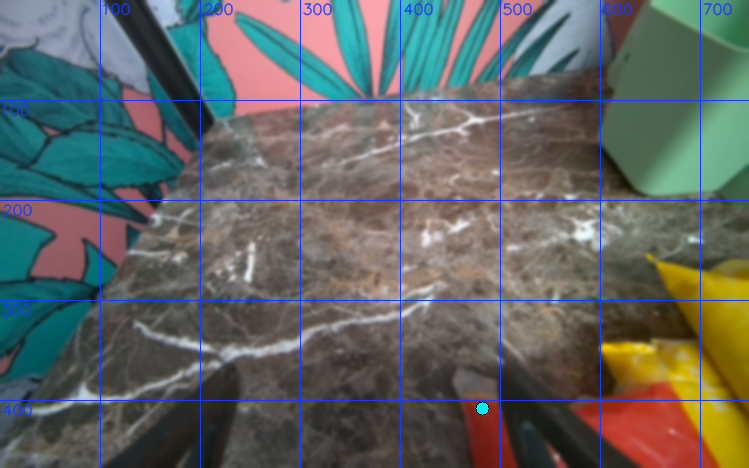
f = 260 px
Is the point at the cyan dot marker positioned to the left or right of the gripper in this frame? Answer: Right
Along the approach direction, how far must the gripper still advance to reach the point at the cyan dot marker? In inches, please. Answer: Approx. 0.6 inches
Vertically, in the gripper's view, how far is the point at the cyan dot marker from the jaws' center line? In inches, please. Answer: 1.7 inches down
